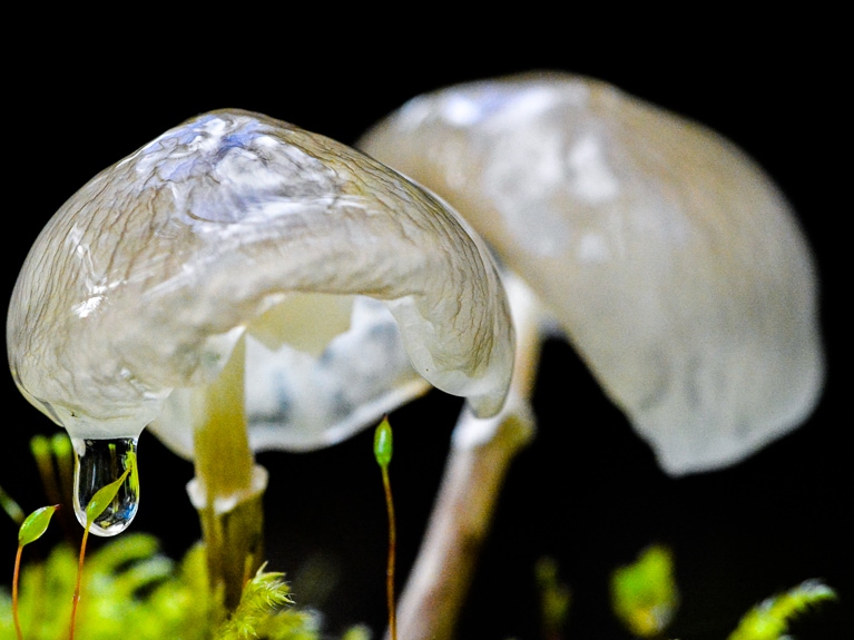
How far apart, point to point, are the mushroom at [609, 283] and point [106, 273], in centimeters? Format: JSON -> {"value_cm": 3.4}
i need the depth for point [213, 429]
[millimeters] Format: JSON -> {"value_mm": 69}
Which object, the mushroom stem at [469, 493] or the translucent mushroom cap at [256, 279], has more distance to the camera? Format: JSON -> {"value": "mushroom stem"}
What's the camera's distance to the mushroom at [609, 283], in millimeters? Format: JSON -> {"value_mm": 81}
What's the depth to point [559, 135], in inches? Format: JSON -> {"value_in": 3.3}
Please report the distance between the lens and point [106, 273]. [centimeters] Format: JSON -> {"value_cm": 5.8}
